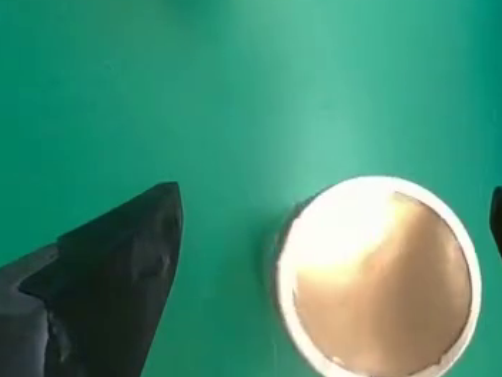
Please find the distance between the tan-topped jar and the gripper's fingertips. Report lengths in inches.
About 1.4 inches straight-line.

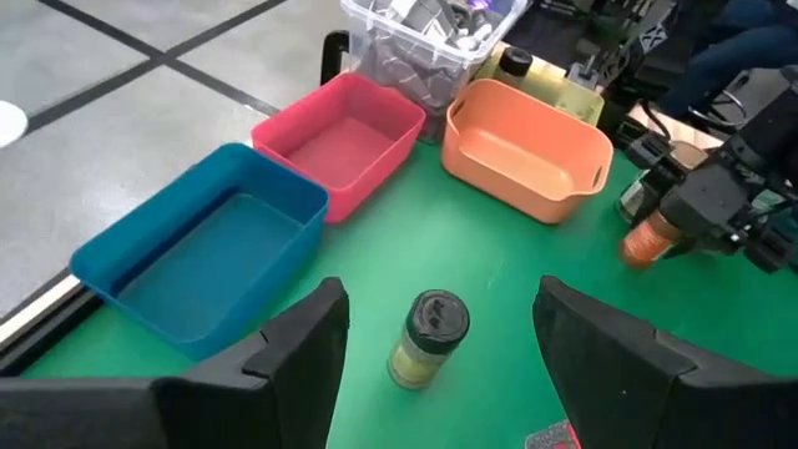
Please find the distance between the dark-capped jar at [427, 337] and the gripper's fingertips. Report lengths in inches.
About 7.3 inches straight-line.

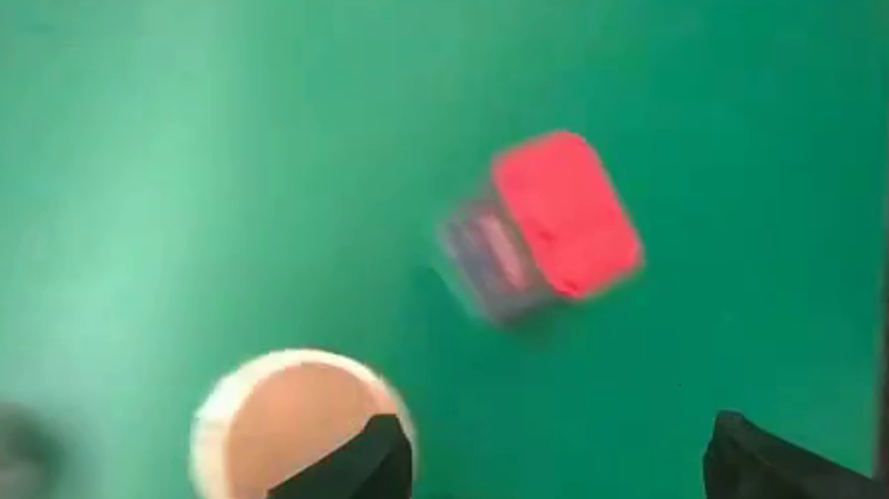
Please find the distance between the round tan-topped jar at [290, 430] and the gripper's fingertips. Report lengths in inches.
About 4.2 inches straight-line.

